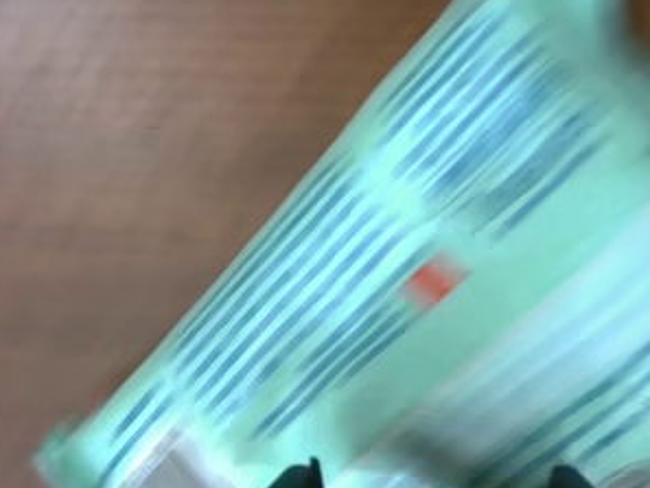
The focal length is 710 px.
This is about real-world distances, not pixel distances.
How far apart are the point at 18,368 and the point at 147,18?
0.071 m

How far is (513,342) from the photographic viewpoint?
0.291 feet

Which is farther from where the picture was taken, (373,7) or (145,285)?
(145,285)

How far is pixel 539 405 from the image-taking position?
9.0cm

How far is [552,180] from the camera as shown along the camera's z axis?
8.3 centimetres

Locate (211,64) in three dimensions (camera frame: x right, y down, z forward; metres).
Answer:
(-0.018, -0.030, 0.123)

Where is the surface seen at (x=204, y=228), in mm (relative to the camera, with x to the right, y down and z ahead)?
(-21, -3, 130)

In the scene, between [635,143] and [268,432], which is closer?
[635,143]

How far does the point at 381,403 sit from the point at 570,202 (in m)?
0.037

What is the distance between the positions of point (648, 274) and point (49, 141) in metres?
0.103

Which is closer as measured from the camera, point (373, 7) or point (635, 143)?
point (635, 143)

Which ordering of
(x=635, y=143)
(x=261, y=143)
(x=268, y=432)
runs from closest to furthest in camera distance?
(x=635, y=143)
(x=268, y=432)
(x=261, y=143)

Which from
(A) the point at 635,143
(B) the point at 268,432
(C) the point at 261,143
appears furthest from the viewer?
(C) the point at 261,143

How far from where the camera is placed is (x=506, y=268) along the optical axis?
87 mm

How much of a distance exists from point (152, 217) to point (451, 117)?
0.065 meters

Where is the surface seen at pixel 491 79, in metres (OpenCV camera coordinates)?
(0.021, -0.020, 0.085)

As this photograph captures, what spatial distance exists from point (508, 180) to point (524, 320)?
0.059 ft

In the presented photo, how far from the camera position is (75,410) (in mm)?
145

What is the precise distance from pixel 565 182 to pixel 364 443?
0.045 meters

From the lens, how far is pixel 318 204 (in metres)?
0.097

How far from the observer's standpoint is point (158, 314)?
136 millimetres

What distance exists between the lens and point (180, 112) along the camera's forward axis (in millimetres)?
126

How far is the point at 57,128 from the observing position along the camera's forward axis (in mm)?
132
